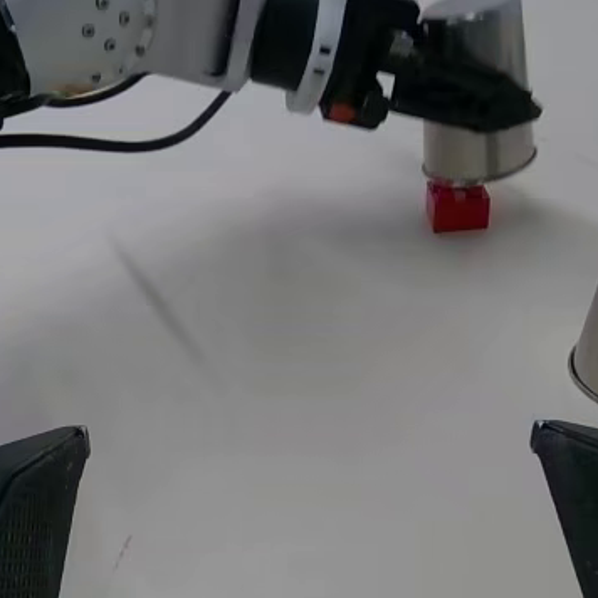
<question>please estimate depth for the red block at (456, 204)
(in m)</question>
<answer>Approximately 0.357 metres.</answer>
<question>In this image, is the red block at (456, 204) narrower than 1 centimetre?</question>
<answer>No</answer>
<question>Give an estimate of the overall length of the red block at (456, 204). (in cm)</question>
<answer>3.3 centimetres or so.</answer>
